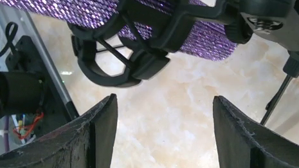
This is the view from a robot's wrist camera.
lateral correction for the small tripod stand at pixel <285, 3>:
right
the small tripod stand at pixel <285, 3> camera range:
8cm
